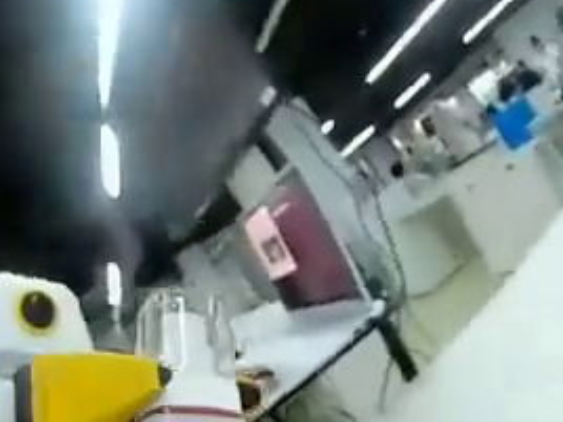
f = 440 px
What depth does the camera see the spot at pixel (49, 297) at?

Approximately 0.21m.

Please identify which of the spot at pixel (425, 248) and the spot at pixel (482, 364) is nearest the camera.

The spot at pixel (482, 364).

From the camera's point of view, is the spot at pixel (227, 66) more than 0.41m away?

Yes.

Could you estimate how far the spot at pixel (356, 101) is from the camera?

Approximately 5.73m.

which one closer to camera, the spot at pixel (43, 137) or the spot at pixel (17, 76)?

The spot at pixel (17, 76).

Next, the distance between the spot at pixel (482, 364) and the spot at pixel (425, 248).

Approximately 3.09m.

